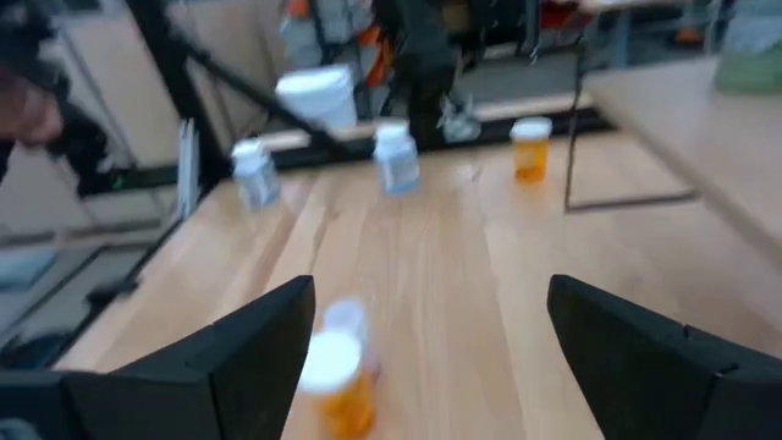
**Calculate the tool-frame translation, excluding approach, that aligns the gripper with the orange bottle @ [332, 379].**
Left: 4.6 centimeters and down: 11.2 centimeters.

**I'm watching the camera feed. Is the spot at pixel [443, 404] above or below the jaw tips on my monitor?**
Below.

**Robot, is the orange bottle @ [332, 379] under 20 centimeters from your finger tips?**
Yes.

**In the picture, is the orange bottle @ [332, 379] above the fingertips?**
No.

